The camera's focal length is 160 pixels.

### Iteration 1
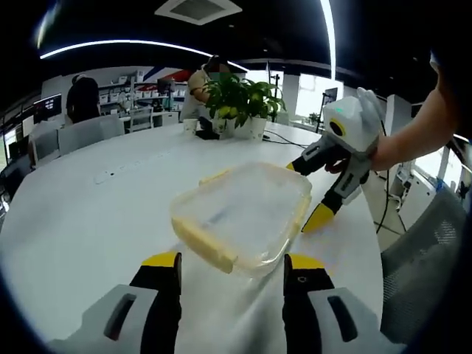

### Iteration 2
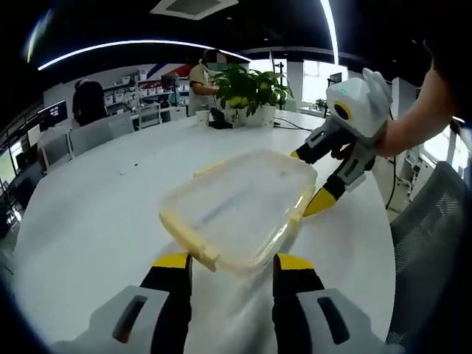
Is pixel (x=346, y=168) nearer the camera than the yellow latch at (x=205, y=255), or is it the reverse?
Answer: The yellow latch at (x=205, y=255).
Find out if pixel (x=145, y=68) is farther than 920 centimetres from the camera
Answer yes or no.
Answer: No.
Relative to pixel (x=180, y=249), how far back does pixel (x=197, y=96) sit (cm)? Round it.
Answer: 119 centimetres.
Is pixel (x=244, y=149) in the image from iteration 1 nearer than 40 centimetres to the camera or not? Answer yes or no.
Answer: No.
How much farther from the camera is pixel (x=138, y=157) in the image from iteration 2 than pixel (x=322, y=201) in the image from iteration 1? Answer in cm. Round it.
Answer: 24 centimetres.
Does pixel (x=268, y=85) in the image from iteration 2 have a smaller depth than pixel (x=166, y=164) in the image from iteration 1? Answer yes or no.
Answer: No.
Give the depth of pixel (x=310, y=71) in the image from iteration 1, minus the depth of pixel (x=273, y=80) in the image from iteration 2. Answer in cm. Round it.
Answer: 351 centimetres.
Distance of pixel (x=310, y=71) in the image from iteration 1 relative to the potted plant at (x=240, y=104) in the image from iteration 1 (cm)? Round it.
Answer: 585 centimetres.
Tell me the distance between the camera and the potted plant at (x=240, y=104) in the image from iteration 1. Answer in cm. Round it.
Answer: 61 centimetres.
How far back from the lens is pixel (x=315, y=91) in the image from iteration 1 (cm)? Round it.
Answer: 431 centimetres.
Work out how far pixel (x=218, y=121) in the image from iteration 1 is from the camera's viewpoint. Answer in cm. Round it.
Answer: 73 centimetres.
